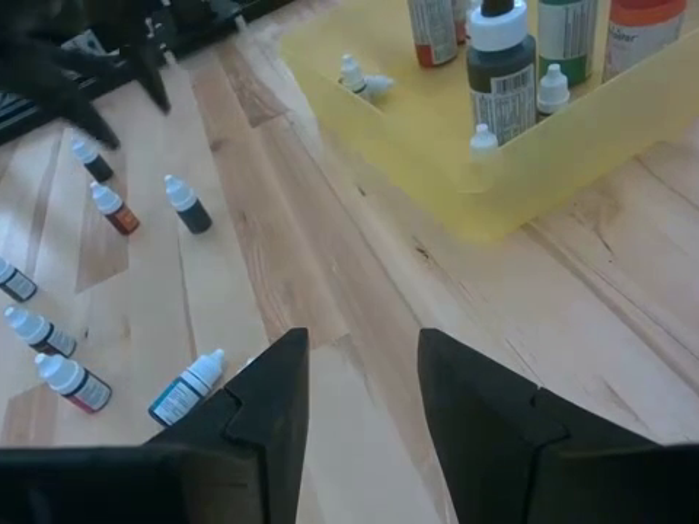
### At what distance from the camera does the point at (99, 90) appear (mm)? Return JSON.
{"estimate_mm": 634}

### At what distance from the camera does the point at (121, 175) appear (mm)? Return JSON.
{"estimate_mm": 459}

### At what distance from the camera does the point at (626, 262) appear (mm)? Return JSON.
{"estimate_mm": 238}

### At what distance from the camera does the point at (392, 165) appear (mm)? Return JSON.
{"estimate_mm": 308}

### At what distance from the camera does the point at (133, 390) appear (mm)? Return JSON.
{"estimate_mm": 269}

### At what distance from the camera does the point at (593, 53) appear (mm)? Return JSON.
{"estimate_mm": 334}

